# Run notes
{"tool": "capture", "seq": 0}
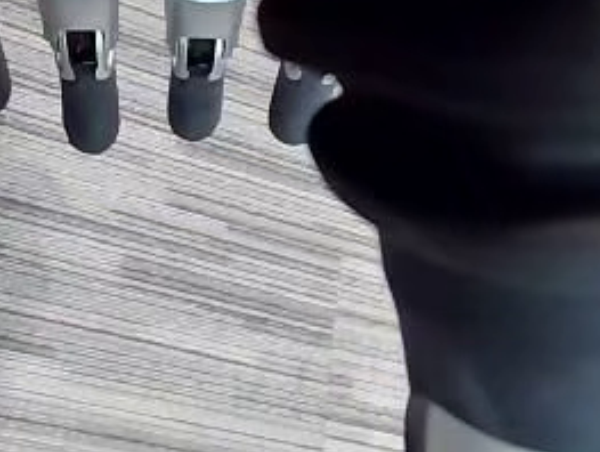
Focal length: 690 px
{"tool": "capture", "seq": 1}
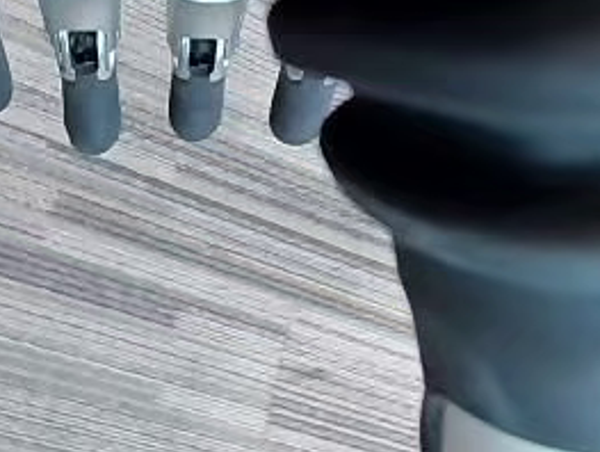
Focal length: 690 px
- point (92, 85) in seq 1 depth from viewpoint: 16.9 cm
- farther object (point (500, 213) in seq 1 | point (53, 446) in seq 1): point (53, 446) in seq 1
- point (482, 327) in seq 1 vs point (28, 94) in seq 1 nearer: point (482, 327) in seq 1
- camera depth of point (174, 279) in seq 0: 60.3 cm
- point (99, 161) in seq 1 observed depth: 57.0 cm
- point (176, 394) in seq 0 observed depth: 58.8 cm
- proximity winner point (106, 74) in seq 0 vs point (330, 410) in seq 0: point (106, 74) in seq 0
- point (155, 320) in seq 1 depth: 58.4 cm
